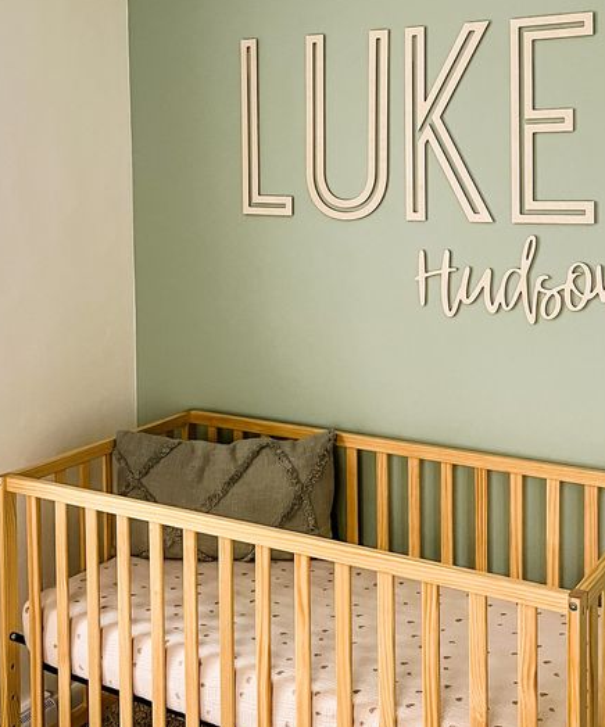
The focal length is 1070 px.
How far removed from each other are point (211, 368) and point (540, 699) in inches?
56.3

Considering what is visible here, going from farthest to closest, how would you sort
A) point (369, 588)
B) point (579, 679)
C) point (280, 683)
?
1. point (369, 588)
2. point (280, 683)
3. point (579, 679)

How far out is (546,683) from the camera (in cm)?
227

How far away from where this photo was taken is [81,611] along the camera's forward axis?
266cm

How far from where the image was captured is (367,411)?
117 inches

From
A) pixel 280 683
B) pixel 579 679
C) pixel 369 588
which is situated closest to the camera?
pixel 579 679

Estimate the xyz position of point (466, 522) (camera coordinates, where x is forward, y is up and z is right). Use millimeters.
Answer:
(2867, -414, 429)

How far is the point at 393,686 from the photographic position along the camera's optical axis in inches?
84.2

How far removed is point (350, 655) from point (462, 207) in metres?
1.17

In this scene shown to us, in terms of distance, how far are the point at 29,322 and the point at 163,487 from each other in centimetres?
60

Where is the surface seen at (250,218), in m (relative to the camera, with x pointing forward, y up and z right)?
(3.09, 0.42, -0.15)

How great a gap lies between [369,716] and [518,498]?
2.47ft

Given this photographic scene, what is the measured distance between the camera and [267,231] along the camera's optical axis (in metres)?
3.07

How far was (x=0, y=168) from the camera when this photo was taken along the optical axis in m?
2.82

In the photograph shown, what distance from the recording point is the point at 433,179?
2777 mm

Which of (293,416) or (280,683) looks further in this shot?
(293,416)

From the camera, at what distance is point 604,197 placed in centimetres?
256

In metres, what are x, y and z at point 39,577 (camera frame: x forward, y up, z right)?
(2.61, -0.52, -0.64)

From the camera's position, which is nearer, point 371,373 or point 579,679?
point 579,679

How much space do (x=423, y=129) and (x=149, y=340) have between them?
1.13 meters

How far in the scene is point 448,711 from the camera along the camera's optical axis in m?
2.19

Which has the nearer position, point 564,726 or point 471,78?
point 564,726

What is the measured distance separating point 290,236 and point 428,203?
0.44 m
